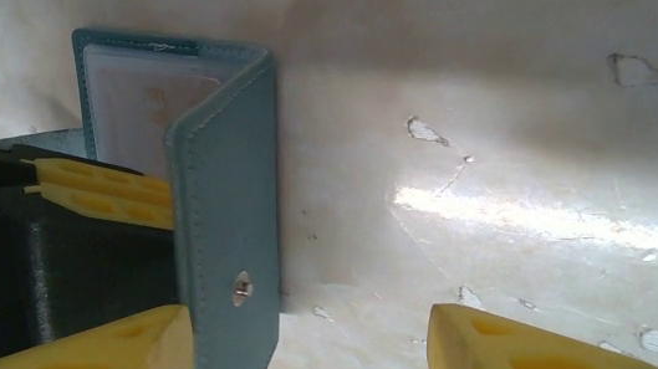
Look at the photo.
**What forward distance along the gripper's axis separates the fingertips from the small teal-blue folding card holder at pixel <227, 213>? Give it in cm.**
3.7 cm from the fingertips.

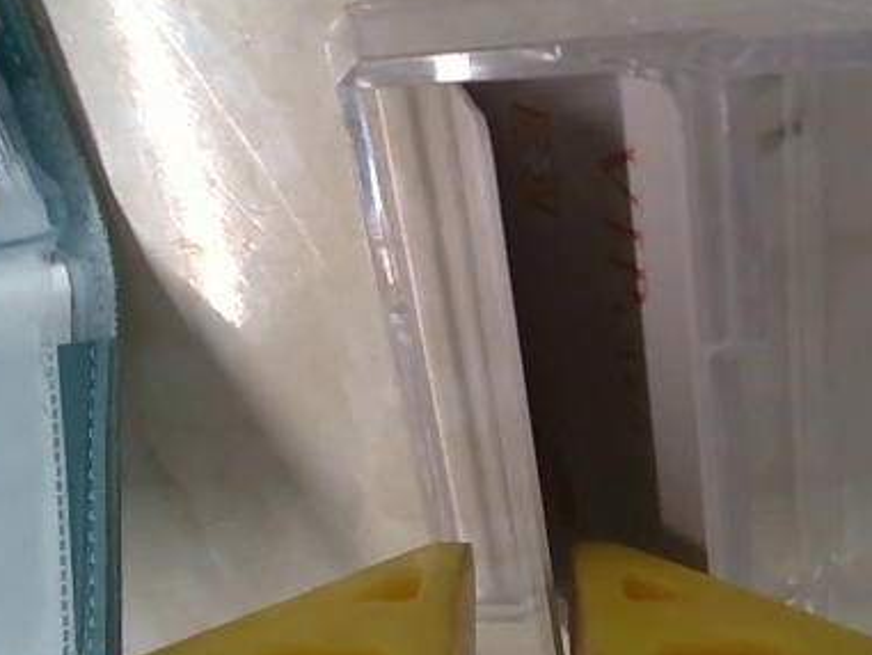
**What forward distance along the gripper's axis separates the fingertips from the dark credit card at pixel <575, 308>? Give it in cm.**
2.5 cm from the fingertips.

